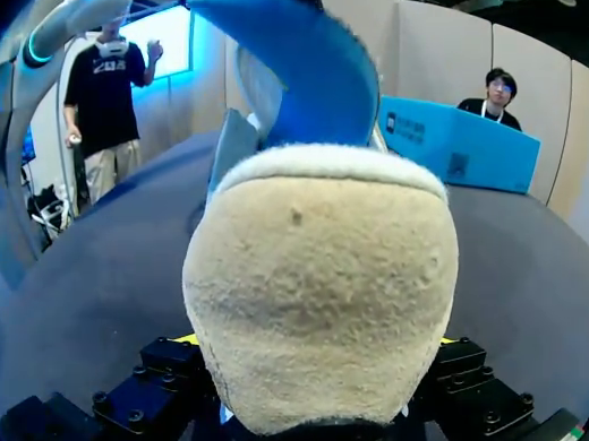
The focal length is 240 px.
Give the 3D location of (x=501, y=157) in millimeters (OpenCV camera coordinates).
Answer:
(403, -138, 329)

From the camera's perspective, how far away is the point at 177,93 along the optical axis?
1.613m

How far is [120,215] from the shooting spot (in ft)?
0.943

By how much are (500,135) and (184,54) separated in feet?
6.819

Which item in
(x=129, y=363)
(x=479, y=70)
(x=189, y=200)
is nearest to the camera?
(x=129, y=363)

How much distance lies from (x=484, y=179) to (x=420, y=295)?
1.549 ft

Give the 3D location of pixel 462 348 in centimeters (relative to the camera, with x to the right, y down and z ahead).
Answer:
(5.9, 4.5, 5.9)

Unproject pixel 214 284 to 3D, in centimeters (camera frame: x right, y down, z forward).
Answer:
(-1.8, 1.4, 5.0)

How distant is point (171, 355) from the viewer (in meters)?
0.061

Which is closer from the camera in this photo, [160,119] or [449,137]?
[449,137]

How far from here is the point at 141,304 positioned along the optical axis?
0.498 feet

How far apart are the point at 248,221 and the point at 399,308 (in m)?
0.037

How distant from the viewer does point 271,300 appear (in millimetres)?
46

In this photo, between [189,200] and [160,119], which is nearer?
[189,200]

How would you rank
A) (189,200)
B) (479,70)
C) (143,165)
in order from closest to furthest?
(189,200) → (143,165) → (479,70)

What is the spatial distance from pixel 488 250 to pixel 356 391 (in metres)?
0.251

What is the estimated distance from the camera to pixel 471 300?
14.4 cm

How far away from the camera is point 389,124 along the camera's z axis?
567 millimetres

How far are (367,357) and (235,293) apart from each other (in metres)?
0.034

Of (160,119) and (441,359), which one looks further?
(160,119)

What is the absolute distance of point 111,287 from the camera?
0.165 meters

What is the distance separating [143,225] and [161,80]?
194.8 cm

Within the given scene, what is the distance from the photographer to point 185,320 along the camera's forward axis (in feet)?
0.468
